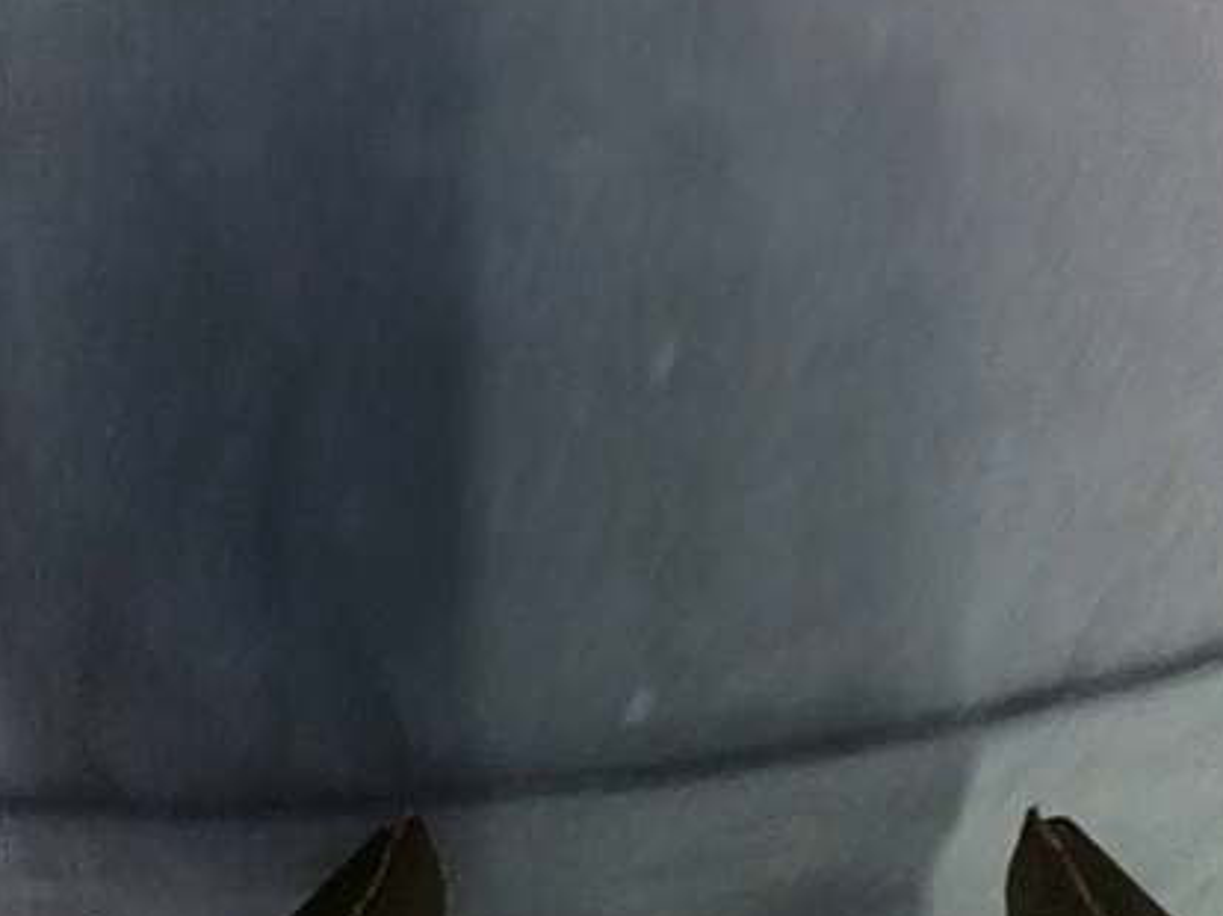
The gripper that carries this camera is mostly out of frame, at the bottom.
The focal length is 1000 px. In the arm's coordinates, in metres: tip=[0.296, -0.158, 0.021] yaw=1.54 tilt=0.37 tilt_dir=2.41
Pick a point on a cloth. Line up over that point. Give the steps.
Cloth: at (719, 267)
Spot straight below the gripper: (692, 803)
Gap right in the picture ≈ 0.004 m
Gap up in the picture ≈ 0.061 m
Picture right, in the arm's axes = (cos(yaw), sin(yaw)) = (cos(1.54), sin(1.54)) = (0.031, 1.000)
Picture up, in the arm's axes = (-sin(yaw), cos(yaw)) = (-1.000, 0.031)
Move = gap right × picture right + gap up × picture up = 0.004 × (0.031, 1.000) + 0.061 × (-1.000, 0.031) = (-0.061, 0.006) m
New position = tip + move = (0.296, -0.158) + (-0.061, 0.006) = (0.235, -0.152) m
Length of the move = √((-0.061)² + 0.006²) = 0.061 m
Already lined up (within 0.02 m)? 0.061 ≥ 0.02, so no
